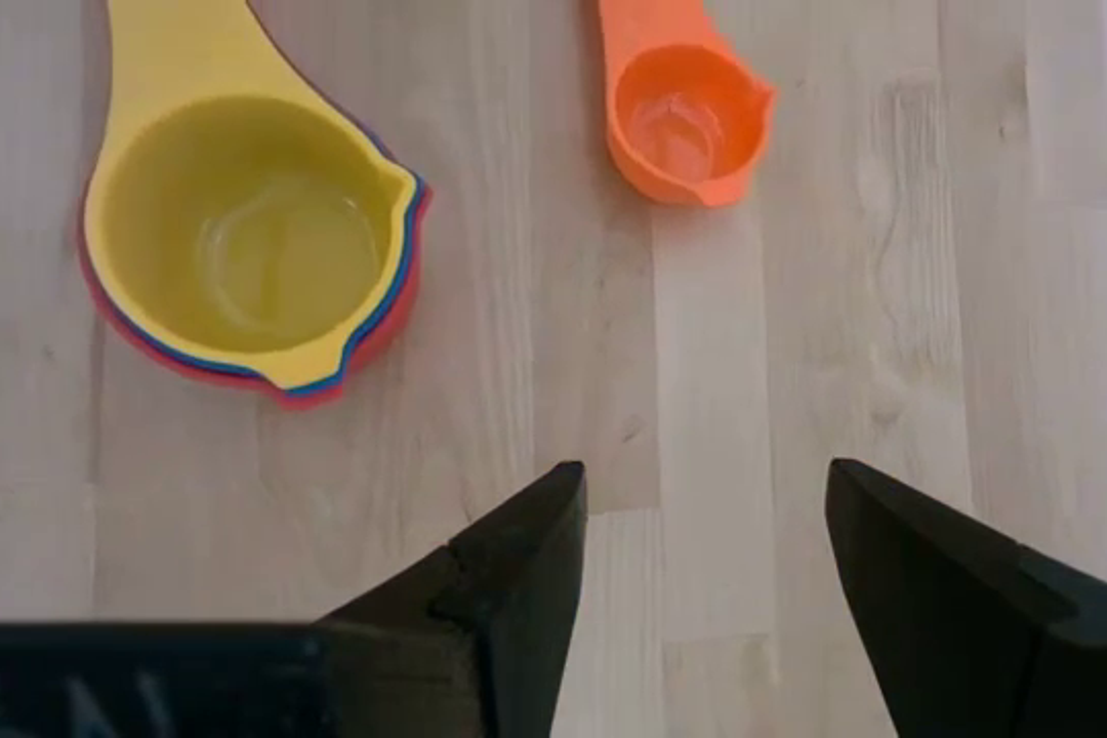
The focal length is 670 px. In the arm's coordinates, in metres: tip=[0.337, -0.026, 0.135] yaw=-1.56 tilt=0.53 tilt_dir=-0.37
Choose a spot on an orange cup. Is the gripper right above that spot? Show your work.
Orange cup: pixel (685, 124)
Spot straight below the gripper: (584, 472)
Offset right in the picture ≈ 0.037 m
Offset up in the picture ≈ 0.138 m
Picture right, in the arm's axes = (cos(yaw), sin(yaw)) = (cos(-1.56), sin(-1.56)) = (0.011, -1.000)
Picture up, in the arm's axes = (-sin(yaw), cos(yaw)) = (1.000, 0.011)
Move = offset right × picture right + offset up × picture up = 0.037 × (0.011, -1.000) + 0.138 × (1.000, 0.011) = (0.138, -0.035) m
Target = tip + move = (0.337, -0.026) + (0.138, -0.035) = (0.475, -0.061) m
Distance to move = √(0.138² + (-0.035)²) = 0.142 m
Lined up (within 0.02 m)? 0.142 ≥ 0.02, so no
